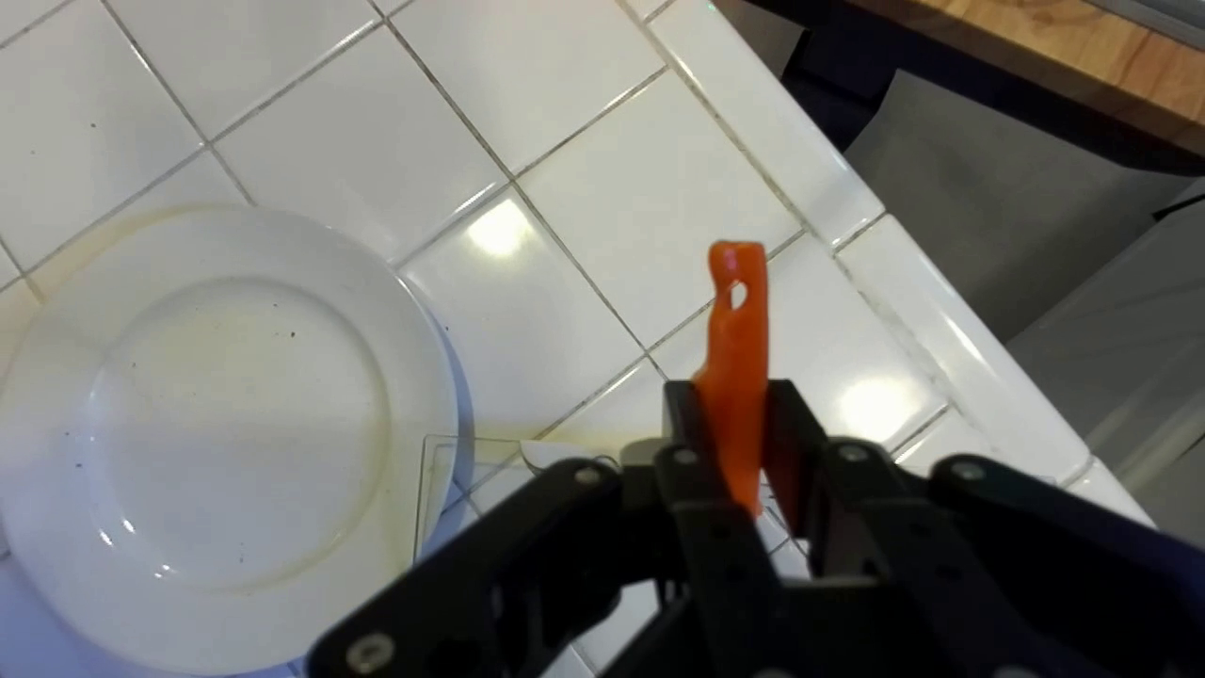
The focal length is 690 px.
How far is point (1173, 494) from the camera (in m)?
0.52
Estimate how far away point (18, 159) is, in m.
0.36
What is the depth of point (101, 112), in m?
0.36
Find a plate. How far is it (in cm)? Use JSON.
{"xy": [228, 396], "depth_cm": 33.0}
